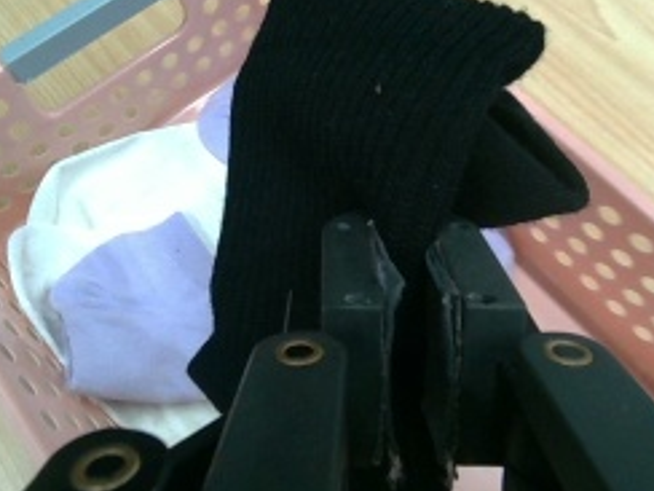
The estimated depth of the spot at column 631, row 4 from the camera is 13.0 in.
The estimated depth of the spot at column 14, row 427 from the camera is 7.3 in.
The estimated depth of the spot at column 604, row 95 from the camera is 12.3 in.
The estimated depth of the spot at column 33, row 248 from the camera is 10.6 in.
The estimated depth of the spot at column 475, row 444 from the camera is 3.1 in.
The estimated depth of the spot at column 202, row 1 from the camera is 10.8 in.
